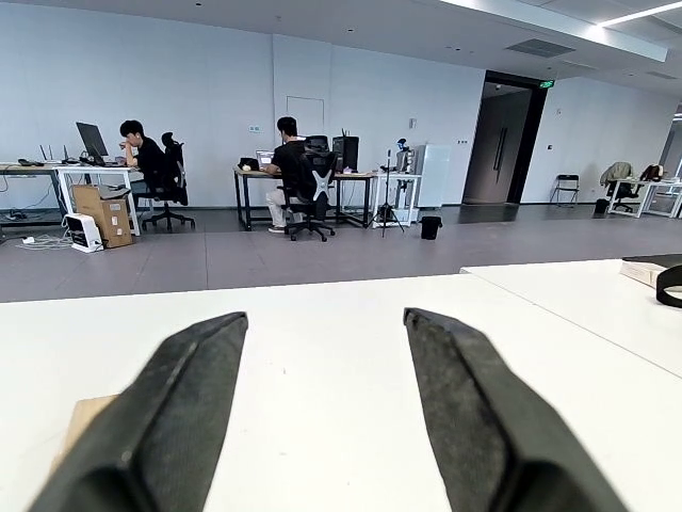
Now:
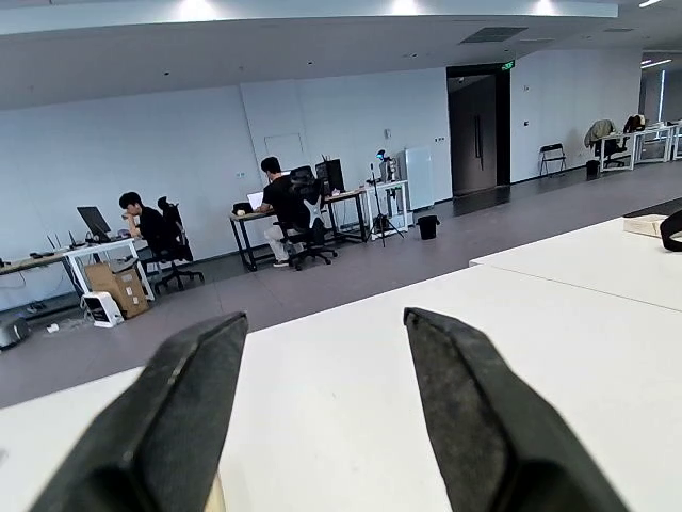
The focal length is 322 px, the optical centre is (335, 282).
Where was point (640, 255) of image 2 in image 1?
[630, 300]
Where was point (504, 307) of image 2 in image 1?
[484, 321]
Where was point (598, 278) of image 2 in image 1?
[583, 313]
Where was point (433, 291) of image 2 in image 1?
[420, 289]
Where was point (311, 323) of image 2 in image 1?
[285, 293]
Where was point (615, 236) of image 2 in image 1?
[610, 276]
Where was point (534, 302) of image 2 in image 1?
[515, 322]
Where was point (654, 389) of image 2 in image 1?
[615, 438]
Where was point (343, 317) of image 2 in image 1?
[319, 294]
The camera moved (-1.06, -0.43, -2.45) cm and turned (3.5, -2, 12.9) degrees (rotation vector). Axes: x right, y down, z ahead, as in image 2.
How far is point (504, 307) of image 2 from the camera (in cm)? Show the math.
Match in image 1: (484, 321)
Lens distortion: small
Without the rotation = (484, 321) rotated by (-3.5, 2, -12.9) degrees = (506, 305)
Shift in x = 506 − 504 = 2 px, too small to triangulate
Estimated depth ≈ 41.4 cm
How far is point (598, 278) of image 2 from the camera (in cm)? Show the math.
Match in image 1: (583, 313)
Lens distortion: small
Without the rotation = (583, 313) rotated by (-3.5, 2, -12.9) degrees = (605, 275)
Shift in x = 605 − 598 = 7 px, too small to triangulate
Estimated depth ≈ 44.1 cm
